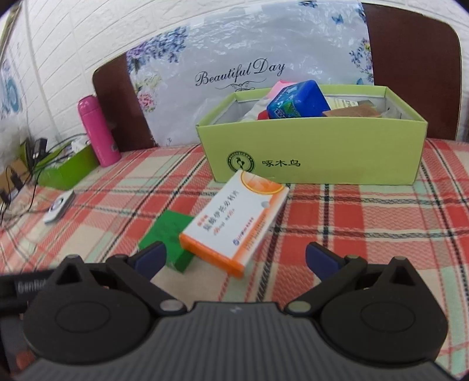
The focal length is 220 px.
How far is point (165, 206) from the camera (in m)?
0.291
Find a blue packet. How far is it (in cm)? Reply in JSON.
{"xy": [299, 100], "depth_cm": 22.1}
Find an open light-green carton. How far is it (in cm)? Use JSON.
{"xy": [317, 152], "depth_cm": 23.0}
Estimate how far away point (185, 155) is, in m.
0.408
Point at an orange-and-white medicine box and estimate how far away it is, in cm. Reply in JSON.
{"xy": [234, 226], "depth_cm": 19.9}
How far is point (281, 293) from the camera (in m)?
0.161
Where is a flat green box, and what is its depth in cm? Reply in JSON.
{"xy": [170, 234], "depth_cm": 21.9}
